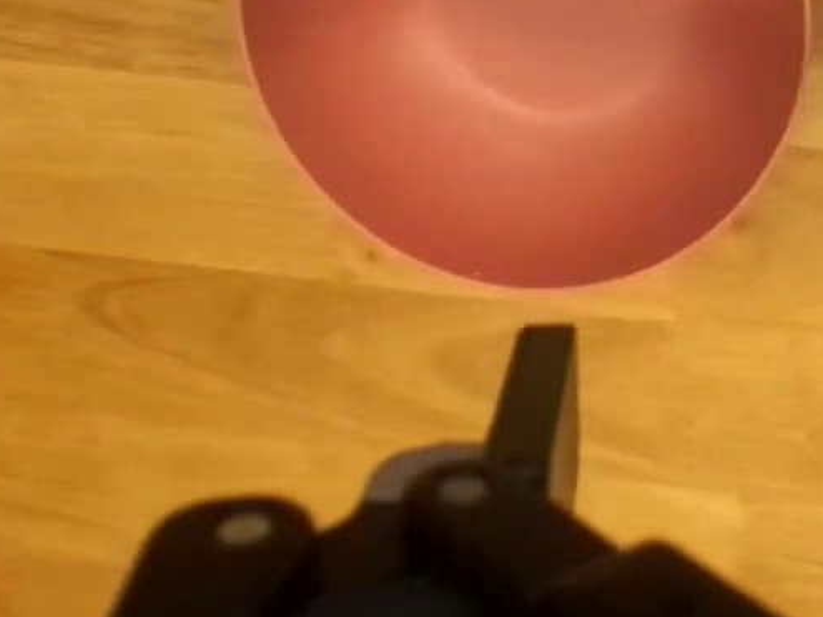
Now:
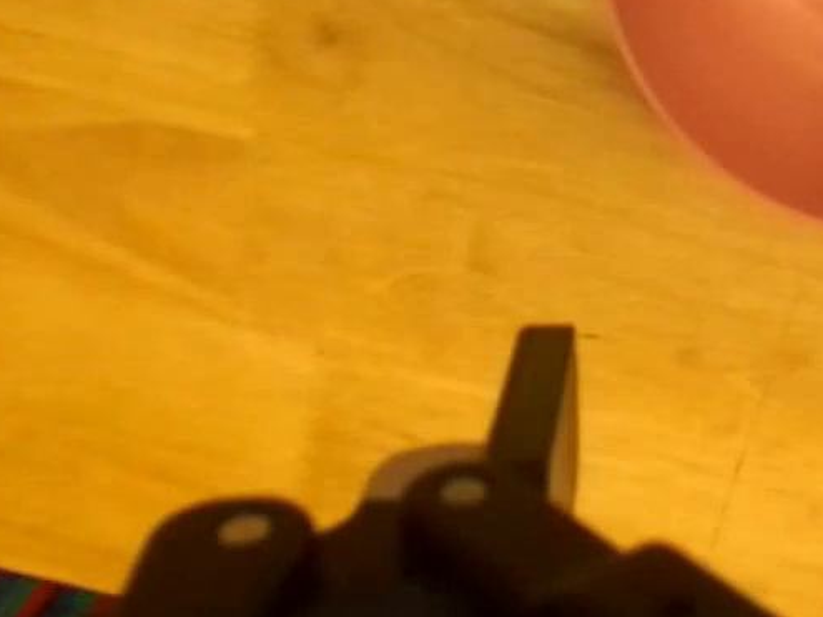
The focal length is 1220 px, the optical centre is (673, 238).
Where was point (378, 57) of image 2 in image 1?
[786, 235]
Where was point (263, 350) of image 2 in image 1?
[691, 502]
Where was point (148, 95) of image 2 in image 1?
[578, 295]
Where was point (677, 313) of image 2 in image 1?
out of view
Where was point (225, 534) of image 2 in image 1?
on the gripper
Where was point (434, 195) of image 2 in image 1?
out of view
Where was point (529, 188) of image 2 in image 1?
out of view
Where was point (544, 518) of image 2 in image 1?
on the gripper
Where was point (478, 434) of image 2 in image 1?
out of view
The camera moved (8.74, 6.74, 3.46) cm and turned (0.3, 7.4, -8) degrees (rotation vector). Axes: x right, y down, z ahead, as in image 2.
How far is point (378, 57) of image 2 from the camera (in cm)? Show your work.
Same point in image 1: (786, 235)
Lens distortion: small
Without the rotation = (786, 235) rotated by (-0.3, -7.4, 8) degrees = (627, 246)
Disparity in x = 627 - 378 = 249 px
Pixels from centre = 627 - 673 = -46 px
Depth = (focal length * move right - pixels from centre * move ahead) / disparity = (1220 * 8.74 - (-46) * 3.46) / 249 = (10662.8 - (-159.16)) / 249 = 10821.96 / 249 = 43.5 cm
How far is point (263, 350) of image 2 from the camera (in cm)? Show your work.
Same point in image 1: (691, 502)
Lens distortion: small
Without the rotation = (691, 502) rotated by (-0.3, -7.4, 8) degrees = (495, 500)
Disparity in x = 495 - 263 = 232 px
Pixels from centre = 495 - 673 = -178 px
Depth = (focal length * move right - pixels from centre * move ahead) / disparity = (1220 * 8.74 - (-178) * 3.46) / 232 = (10662.8 - (-615.88)) / 232 = 11278.68 / 232 = 48.6 cm
